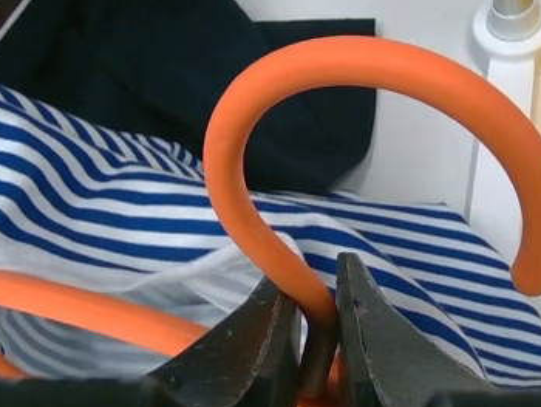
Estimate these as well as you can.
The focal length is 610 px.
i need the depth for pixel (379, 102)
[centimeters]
It's 41.4 cm away.

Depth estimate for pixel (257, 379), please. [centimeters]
Depth: 7.8 cm.

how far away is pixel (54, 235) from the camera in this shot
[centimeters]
Maybe 20.4 cm.

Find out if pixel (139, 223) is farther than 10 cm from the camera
Yes

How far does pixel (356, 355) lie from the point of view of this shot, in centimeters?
Maybe 8.9 cm.

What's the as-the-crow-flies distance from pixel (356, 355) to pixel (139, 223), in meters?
0.134 m

